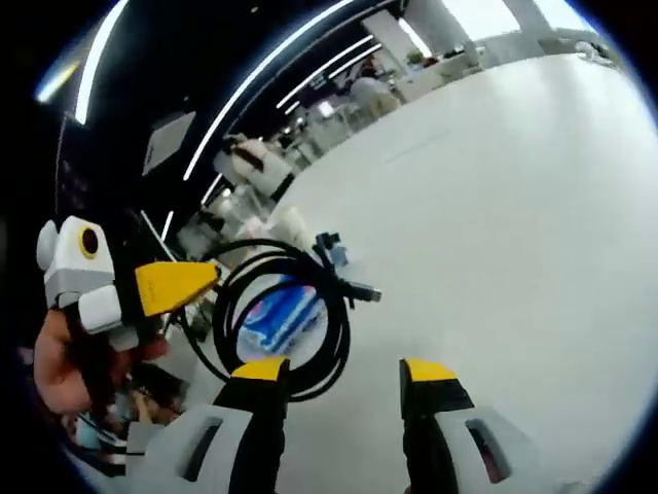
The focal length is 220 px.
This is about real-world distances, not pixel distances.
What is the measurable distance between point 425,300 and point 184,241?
16.613ft

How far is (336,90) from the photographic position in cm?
252.6

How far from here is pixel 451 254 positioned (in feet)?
0.601

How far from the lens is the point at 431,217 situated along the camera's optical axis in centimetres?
23.4

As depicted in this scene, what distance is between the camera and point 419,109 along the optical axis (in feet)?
1.874

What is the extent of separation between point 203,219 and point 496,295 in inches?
199.47

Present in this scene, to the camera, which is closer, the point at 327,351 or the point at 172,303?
the point at 172,303

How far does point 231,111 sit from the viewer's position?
3.341 m

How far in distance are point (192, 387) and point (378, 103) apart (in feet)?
8.637

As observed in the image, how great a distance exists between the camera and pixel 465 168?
0.244 m

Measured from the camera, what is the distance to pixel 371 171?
45.0 cm

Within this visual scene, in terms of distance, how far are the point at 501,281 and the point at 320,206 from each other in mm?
447

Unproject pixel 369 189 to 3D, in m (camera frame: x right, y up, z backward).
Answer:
(0.058, 0.125, -0.393)

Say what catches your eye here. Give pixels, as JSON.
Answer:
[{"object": "coiled black cable", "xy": [280, 314]}]

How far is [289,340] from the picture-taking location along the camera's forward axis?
0.247 metres

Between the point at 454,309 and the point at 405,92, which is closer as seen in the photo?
the point at 454,309

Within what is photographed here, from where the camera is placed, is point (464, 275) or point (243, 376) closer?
point (243, 376)

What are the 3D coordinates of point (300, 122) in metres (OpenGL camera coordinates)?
(-0.657, 2.299, -3.205)
